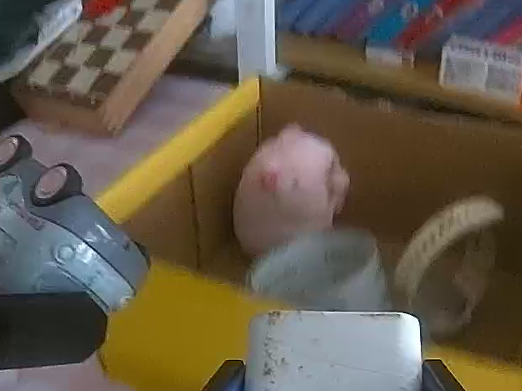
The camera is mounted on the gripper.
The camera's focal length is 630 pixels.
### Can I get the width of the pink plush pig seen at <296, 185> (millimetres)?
I'd put it at 78 millimetres.

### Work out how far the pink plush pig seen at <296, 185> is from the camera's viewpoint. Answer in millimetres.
It's 391 millimetres away.

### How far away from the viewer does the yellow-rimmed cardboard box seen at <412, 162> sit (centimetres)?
Looks like 43.8 centimetres.

